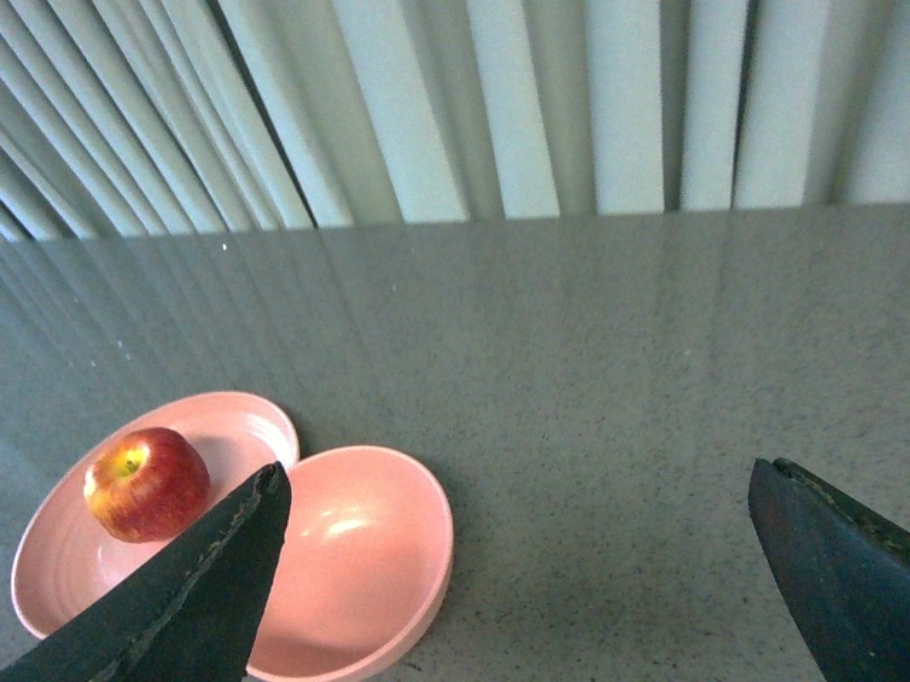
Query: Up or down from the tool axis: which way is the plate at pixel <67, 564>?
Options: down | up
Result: down
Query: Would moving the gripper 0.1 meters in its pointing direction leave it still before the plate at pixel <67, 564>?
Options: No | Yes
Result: Yes
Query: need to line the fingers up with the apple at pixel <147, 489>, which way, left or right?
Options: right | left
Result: left
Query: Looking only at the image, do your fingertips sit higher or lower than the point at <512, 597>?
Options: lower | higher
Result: higher
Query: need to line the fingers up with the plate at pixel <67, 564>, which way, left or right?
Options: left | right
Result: left
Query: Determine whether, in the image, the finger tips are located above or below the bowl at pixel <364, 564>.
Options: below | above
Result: above
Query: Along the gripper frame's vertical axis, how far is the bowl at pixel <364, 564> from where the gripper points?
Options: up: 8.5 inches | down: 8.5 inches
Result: down: 8.5 inches
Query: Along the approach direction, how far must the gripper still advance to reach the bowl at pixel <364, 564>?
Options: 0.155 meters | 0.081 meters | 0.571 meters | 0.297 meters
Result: 0.155 meters
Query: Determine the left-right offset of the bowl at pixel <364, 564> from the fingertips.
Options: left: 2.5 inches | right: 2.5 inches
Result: left: 2.5 inches
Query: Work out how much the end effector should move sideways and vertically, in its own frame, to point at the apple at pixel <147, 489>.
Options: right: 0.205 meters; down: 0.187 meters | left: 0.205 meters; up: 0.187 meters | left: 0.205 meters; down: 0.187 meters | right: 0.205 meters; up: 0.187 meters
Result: left: 0.205 meters; down: 0.187 meters
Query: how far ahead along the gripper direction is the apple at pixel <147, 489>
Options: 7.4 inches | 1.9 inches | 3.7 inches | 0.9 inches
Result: 7.4 inches
